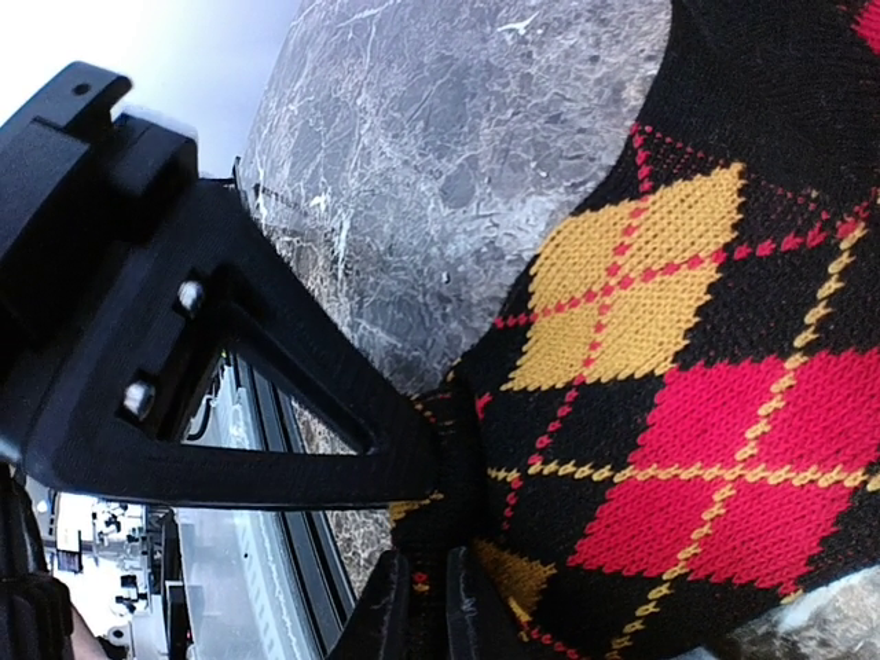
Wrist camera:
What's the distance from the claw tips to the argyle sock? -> approx 6.2cm
